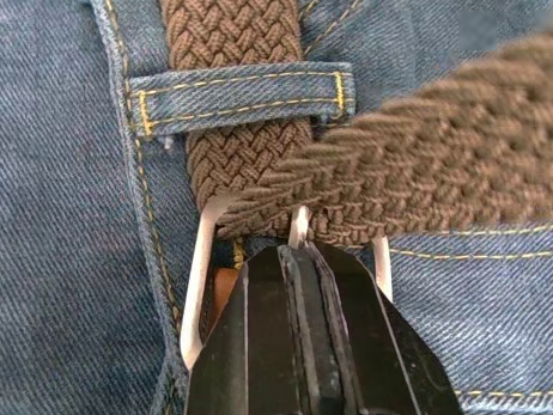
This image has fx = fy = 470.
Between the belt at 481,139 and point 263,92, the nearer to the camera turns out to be the belt at 481,139.
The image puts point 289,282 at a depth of seven centimetres.
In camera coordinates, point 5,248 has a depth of nine centimetres.
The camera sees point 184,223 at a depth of ten centimetres.
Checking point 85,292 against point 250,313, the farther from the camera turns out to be point 85,292.
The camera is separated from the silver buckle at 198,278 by nine centimetres.
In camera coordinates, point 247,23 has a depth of ten centimetres.
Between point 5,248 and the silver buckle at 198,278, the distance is four centimetres.
